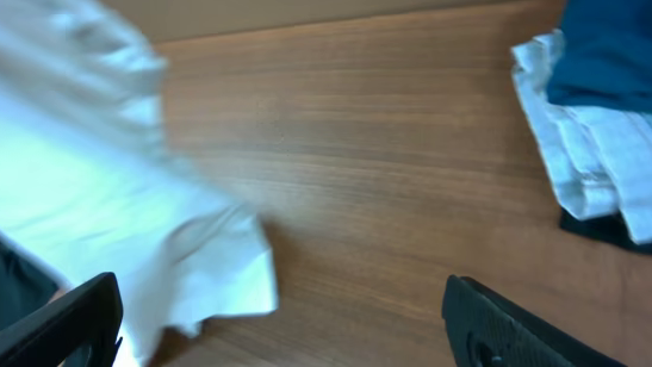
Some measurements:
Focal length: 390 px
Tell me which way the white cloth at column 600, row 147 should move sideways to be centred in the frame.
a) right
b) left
b) left
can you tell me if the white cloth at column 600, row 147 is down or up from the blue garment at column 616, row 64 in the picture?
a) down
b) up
a) down
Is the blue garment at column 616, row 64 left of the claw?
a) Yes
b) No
b) No
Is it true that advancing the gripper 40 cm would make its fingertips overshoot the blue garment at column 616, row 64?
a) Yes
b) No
a) Yes
